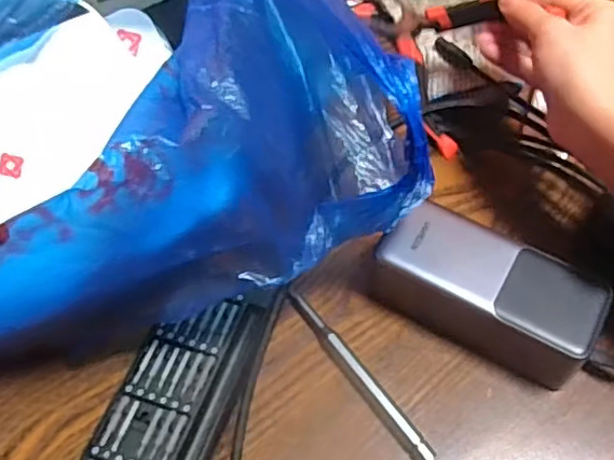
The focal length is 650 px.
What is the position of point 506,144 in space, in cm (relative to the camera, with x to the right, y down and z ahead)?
(14.2, -6.1, 44.6)

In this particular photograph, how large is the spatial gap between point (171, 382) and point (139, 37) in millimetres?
189

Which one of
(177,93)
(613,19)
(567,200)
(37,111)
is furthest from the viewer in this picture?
(567,200)

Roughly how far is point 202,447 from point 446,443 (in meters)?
0.132

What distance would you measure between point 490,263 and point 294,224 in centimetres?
11.5

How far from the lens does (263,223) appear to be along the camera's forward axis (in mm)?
309

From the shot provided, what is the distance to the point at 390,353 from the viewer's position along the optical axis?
0.387 meters

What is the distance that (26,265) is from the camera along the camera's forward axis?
0.301 m

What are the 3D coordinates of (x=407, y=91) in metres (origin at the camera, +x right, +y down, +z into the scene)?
(0.043, -0.059, 0.270)

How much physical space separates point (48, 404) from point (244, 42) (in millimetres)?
230

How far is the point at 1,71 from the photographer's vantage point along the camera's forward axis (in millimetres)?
314

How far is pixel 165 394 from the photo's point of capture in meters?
0.368

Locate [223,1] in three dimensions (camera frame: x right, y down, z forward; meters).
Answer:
(-0.040, -0.114, 0.326)

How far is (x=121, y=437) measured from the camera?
1.172ft

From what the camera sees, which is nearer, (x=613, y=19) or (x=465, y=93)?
(x=613, y=19)

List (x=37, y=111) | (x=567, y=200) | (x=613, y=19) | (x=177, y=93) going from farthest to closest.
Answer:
1. (x=567, y=200)
2. (x=613, y=19)
3. (x=37, y=111)
4. (x=177, y=93)

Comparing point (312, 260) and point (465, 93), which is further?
point (465, 93)

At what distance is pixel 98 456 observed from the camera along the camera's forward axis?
0.352 m

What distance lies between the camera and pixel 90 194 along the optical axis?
269 mm

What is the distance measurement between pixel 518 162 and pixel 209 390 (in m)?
0.253

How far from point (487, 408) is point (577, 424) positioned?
0.052m

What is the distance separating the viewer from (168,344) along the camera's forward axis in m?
0.383

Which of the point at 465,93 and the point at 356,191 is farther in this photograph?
the point at 465,93
